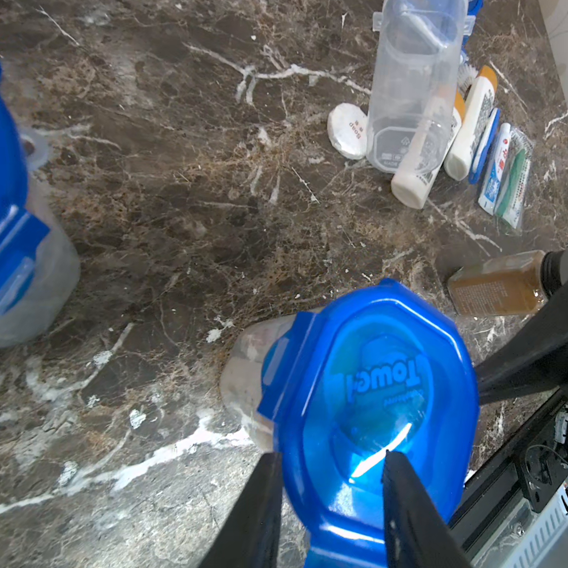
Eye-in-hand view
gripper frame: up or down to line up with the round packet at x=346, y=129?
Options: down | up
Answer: up
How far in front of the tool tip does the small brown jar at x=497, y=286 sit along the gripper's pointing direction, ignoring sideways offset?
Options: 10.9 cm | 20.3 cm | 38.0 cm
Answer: 20.3 cm
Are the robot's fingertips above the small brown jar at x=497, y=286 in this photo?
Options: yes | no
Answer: no
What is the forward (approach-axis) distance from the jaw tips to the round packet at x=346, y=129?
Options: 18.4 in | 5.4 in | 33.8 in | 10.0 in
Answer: 10.0 in
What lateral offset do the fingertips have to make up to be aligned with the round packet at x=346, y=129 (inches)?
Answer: right by 0.5 in
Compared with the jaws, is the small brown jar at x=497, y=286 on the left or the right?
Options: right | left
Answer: right
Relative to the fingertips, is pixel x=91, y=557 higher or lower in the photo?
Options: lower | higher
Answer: lower
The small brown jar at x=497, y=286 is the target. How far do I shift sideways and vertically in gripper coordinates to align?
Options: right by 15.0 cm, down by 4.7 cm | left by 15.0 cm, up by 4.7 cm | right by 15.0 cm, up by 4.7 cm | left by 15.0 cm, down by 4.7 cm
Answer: right by 15.0 cm, down by 4.7 cm
